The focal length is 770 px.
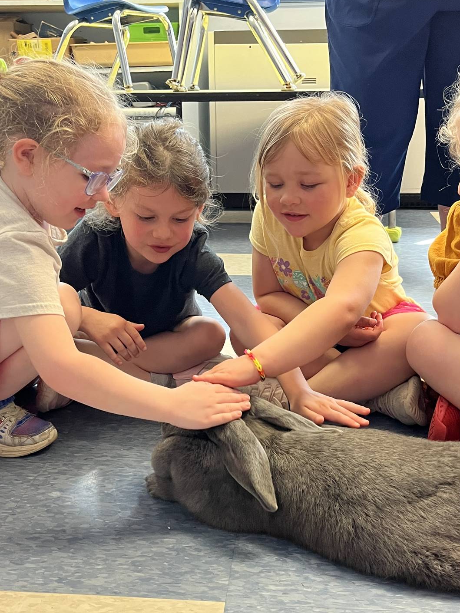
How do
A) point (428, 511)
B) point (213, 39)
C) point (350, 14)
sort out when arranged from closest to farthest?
point (428, 511) < point (350, 14) < point (213, 39)

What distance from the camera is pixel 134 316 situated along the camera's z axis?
1632 millimetres

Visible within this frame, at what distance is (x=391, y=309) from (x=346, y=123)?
39cm

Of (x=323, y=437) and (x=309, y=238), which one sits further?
(x=309, y=238)

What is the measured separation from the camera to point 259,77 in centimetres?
409

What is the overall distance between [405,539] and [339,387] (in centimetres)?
58

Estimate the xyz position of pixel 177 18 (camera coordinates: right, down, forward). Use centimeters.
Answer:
(-31, -169, 451)

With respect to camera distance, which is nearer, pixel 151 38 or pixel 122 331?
pixel 122 331

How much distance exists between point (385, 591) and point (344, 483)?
14cm

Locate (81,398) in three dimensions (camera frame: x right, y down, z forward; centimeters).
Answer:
(-22, 14, 113)

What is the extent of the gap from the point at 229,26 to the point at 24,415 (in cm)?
325

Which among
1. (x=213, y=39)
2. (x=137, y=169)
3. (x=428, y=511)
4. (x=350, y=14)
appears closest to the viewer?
(x=428, y=511)

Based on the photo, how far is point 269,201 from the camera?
4.82ft

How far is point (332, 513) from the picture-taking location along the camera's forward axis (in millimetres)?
980

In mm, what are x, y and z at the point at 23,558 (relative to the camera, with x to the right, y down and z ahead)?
(-273, 334, 1019)

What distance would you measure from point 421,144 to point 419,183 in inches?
8.0

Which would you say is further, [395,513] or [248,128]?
[248,128]

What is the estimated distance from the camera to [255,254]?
1.67m

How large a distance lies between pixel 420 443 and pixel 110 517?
0.46 metres

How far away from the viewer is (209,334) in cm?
162

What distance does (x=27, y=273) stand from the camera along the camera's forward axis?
117 cm

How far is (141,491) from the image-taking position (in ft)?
3.99

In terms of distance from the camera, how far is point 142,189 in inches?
56.3
